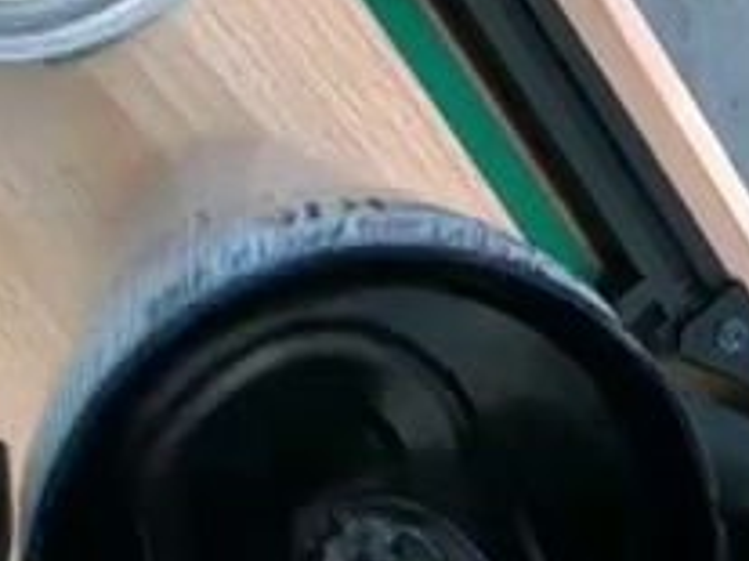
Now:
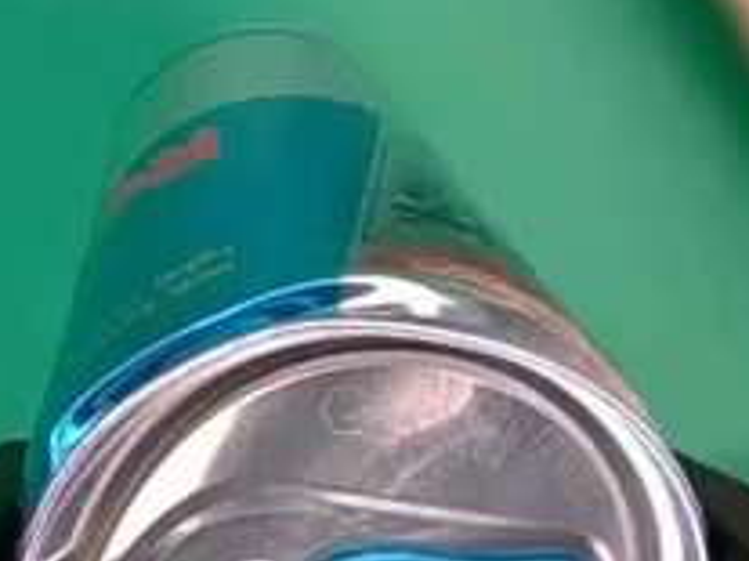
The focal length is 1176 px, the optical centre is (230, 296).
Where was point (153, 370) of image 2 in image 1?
moved
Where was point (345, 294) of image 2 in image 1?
moved
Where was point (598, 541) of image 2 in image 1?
moved
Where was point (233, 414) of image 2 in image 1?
moved
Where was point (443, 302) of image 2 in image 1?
moved
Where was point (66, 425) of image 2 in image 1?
moved
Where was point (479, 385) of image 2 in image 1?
moved
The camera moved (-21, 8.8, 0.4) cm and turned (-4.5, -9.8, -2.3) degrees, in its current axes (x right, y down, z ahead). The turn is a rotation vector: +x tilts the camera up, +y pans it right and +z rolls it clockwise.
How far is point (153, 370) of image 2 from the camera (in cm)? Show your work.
Same point in image 1: it moved, so can't triangulate
Estimated depth ≈ 8.2 cm
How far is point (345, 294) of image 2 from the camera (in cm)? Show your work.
Same point in image 1: it moved, so can't triangulate
Estimated depth ≈ 8.4 cm
